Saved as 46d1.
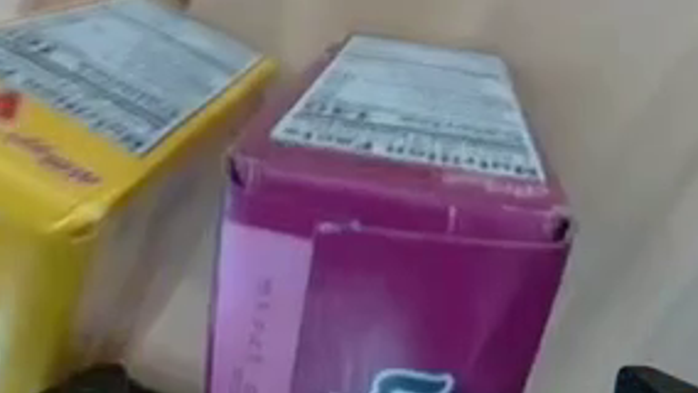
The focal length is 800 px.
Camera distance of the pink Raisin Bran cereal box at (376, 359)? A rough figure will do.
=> Its depth is about 97 millimetres.
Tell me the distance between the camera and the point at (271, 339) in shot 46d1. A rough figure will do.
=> Roughly 101 millimetres.
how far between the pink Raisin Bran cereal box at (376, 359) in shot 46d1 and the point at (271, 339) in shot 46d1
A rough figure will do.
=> It comes to 14 millimetres.
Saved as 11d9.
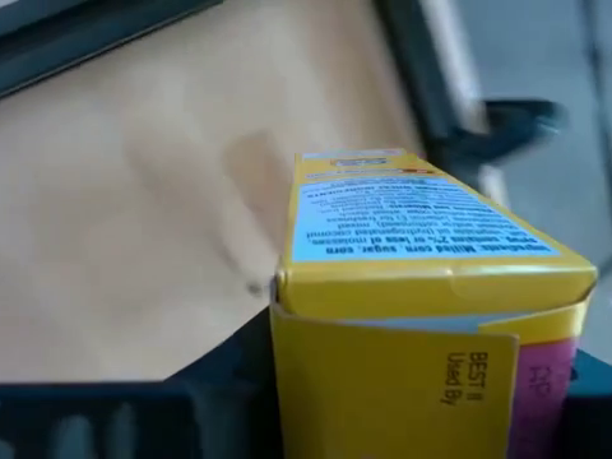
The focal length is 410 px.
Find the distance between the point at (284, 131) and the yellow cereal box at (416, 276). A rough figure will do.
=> approx 158 millimetres
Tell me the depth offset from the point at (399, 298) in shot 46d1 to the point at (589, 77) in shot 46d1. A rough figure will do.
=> Roughly 115 millimetres farther from the camera.
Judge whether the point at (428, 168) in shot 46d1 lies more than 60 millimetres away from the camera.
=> Yes.
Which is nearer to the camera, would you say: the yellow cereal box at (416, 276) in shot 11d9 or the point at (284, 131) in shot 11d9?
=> It's the yellow cereal box at (416, 276) in shot 11d9.
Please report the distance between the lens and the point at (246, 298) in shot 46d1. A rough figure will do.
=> About 100 millimetres.
